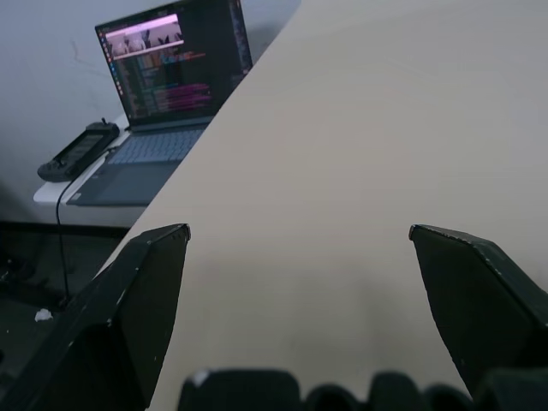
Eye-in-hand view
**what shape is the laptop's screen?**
it's a rectangle.

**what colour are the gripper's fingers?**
black

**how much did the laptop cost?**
can't tell from the photo

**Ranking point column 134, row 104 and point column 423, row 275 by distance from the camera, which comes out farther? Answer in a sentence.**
Point column 134, row 104 is farther.

